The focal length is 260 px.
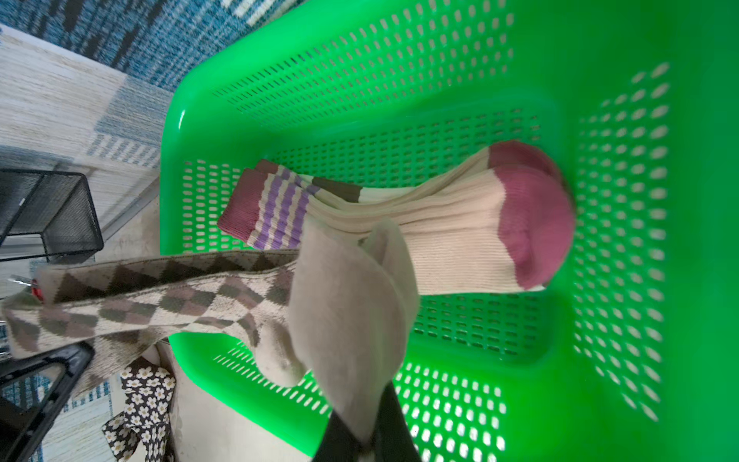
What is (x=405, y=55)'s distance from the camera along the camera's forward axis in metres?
0.175

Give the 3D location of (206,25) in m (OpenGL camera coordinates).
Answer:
(-0.163, 0.196, -0.267)

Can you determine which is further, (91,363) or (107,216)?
(107,216)

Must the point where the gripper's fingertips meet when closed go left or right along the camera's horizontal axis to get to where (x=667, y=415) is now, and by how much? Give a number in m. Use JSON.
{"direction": "right", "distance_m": 0.110}

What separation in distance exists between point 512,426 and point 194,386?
0.479 meters

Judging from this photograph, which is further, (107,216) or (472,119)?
(107,216)

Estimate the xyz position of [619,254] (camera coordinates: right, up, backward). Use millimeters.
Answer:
(121, -11, -122)

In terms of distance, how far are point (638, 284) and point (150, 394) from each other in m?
0.648

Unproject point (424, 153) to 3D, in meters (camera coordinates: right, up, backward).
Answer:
(0.051, 0.060, -0.223)

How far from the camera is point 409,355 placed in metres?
0.222

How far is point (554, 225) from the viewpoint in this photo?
0.147m

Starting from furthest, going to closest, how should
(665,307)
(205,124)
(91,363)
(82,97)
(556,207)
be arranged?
(82,97)
(205,124)
(91,363)
(556,207)
(665,307)

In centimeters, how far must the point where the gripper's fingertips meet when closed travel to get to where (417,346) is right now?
14.6

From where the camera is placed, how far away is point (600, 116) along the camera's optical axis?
13.5cm

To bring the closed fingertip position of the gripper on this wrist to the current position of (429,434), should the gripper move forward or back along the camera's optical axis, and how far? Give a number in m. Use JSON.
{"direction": "forward", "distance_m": 0.067}

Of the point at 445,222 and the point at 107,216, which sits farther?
the point at 107,216

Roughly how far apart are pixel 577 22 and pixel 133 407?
723mm

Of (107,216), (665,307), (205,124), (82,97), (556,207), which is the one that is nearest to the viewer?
(665,307)

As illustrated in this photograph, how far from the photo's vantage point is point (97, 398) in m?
0.649

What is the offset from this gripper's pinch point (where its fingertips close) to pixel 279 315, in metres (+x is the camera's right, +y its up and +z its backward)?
(-0.053, 0.001, -0.064)

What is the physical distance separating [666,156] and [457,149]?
124 millimetres

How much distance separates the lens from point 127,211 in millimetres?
561

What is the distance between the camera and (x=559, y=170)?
16.1 centimetres

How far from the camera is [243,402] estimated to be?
0.687ft

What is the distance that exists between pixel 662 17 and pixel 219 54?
0.885 ft

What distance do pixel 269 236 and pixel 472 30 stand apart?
0.782 ft

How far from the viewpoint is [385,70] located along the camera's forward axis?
0.620 feet
